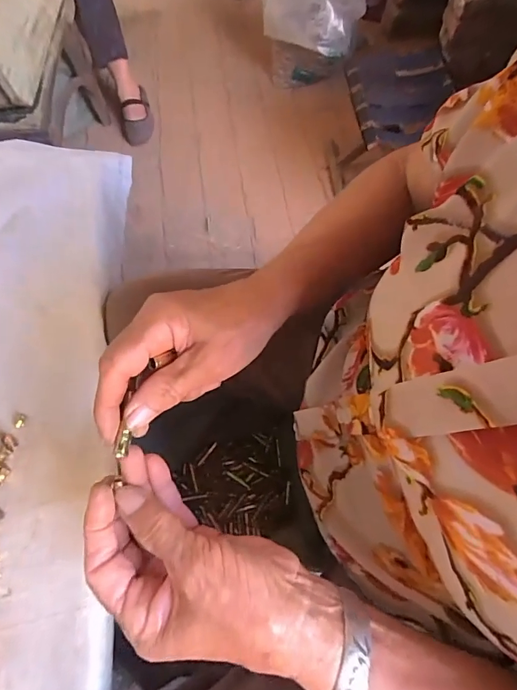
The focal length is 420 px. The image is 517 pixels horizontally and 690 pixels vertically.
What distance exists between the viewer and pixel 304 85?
138.6 centimetres

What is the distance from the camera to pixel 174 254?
105.9 centimetres

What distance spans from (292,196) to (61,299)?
1.195 metres

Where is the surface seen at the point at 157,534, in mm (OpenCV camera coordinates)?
(-56, 103, 238)

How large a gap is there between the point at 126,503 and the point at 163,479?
0.098 feet

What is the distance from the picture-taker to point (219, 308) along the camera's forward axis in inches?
10.21

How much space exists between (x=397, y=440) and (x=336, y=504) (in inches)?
5.72

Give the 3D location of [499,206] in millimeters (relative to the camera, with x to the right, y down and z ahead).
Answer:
(121, -71, 208)

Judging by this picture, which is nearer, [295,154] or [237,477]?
[237,477]

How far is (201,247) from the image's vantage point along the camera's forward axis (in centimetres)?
107.3

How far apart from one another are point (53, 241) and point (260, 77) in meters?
1.275

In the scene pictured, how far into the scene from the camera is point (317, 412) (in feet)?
1.225

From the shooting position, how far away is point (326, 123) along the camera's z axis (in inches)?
56.50

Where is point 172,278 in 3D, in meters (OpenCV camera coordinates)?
(-0.087, -0.068, 0.413)

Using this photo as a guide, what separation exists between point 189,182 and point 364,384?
1.131m

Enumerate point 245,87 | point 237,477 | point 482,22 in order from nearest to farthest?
point 237,477, point 482,22, point 245,87

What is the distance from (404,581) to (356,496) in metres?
0.062

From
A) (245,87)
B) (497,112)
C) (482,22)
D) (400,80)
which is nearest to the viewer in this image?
(497,112)

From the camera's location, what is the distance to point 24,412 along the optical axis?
0.380m

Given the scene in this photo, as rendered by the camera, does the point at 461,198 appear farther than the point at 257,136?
No

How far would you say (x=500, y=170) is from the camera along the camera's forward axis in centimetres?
20.9

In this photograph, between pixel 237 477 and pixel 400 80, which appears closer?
pixel 237 477

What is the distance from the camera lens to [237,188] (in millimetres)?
1341
